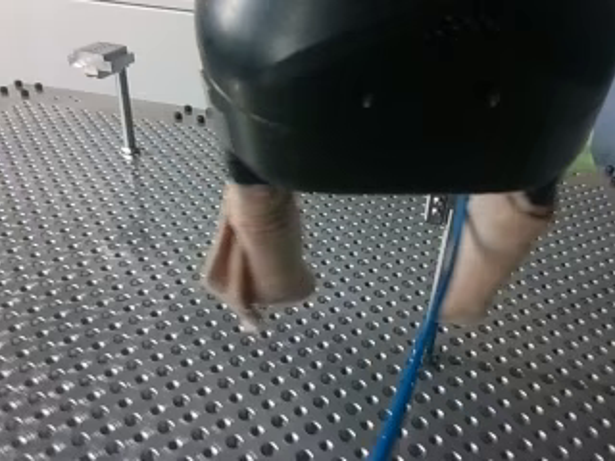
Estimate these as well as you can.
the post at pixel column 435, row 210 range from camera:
33.1cm
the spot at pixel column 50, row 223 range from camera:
51.7cm
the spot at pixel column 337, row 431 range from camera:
33.4cm
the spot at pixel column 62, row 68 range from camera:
129.7cm
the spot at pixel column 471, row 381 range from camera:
37.2cm
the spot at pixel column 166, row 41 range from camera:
121.8cm
